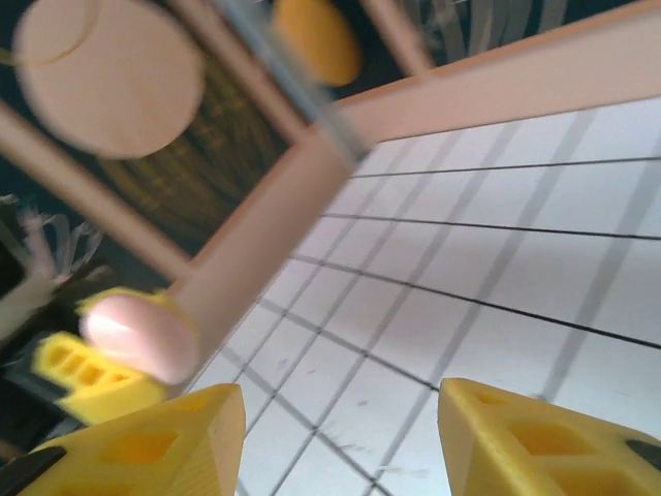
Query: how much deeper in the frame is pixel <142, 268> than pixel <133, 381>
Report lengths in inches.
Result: 20.5 inches
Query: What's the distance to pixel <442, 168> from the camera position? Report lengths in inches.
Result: 24.6 inches
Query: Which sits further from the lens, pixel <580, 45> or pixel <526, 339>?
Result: Pixel <580, 45>
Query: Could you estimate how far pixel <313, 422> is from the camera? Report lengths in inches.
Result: 17.9 inches
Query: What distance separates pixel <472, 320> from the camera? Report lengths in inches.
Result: 16.2 inches
